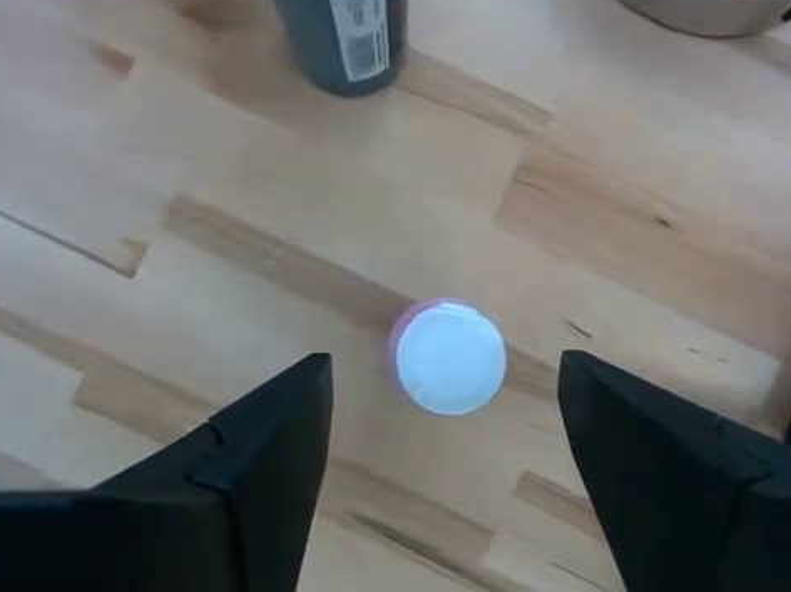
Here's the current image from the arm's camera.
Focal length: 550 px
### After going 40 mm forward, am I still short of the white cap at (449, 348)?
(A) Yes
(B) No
B

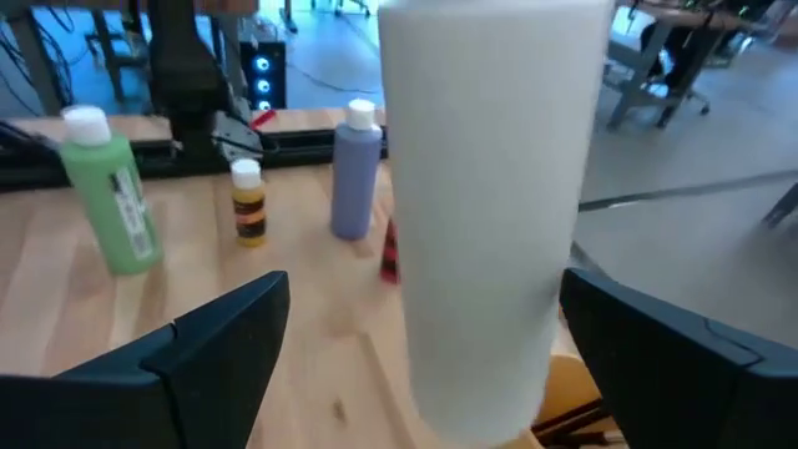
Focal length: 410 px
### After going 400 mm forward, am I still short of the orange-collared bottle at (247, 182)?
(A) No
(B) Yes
A

